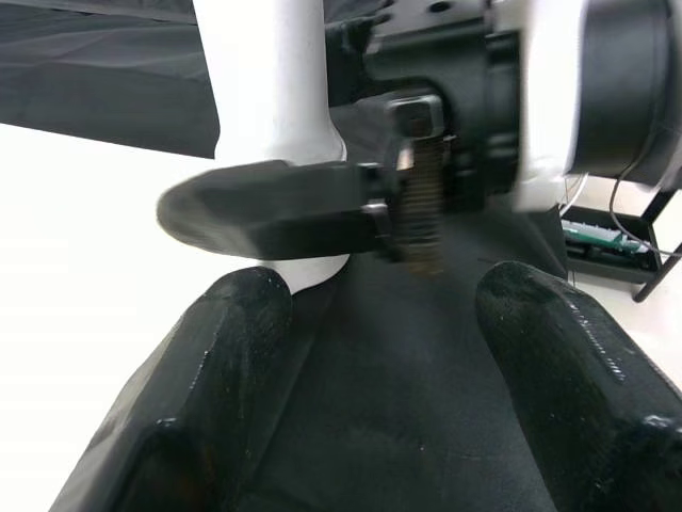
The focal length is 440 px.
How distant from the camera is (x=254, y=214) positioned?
0.103 metres

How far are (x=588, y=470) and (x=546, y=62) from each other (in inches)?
3.13

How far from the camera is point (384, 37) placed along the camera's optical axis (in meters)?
0.099

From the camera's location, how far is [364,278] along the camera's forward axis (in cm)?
23.0

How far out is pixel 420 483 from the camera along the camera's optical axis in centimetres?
16.3

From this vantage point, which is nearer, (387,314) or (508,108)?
(508,108)

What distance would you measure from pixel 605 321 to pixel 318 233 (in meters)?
0.061

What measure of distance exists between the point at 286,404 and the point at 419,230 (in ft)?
0.375

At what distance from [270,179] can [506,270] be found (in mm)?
57

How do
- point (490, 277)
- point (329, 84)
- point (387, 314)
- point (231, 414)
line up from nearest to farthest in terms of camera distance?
point (231, 414) < point (490, 277) < point (329, 84) < point (387, 314)

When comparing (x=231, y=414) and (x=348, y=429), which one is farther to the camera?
(x=348, y=429)

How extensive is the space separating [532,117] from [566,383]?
0.199ft

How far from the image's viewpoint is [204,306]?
75mm

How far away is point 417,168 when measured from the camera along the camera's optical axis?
0.101 m

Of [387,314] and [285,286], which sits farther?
[387,314]

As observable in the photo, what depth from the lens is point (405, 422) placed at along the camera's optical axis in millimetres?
179

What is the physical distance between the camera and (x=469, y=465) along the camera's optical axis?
0.549 feet

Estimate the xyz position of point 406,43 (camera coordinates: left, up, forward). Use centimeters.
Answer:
(-1.4, 4.8, 9.7)

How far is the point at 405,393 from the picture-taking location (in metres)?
0.187

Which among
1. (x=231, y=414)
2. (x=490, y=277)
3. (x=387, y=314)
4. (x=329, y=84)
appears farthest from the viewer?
(x=387, y=314)

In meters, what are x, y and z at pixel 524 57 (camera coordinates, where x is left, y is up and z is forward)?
(-0.039, 0.043, 0.093)

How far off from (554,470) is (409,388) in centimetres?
12.2

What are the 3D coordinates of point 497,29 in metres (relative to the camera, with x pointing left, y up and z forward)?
(-0.033, 0.049, 0.093)
